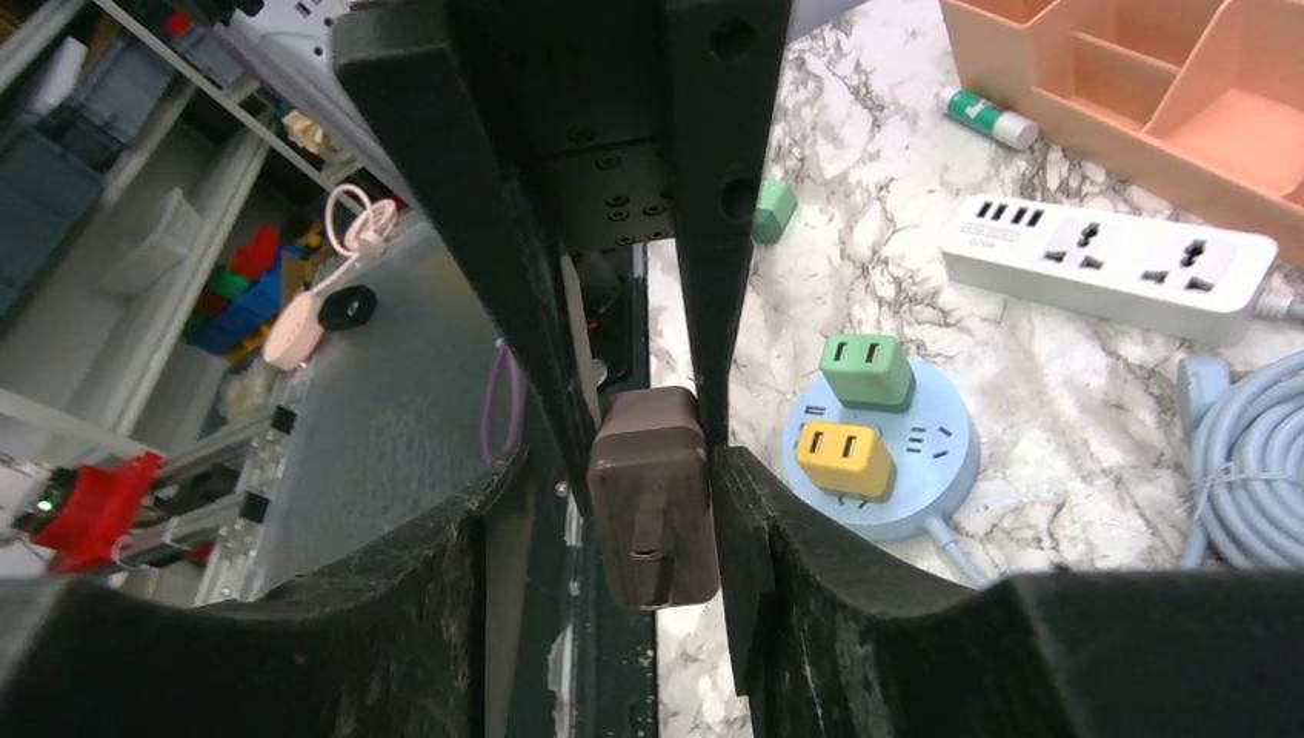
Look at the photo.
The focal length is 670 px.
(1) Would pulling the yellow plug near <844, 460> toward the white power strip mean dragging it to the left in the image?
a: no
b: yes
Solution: a: no
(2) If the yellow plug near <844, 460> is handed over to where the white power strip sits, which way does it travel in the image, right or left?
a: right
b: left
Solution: a: right
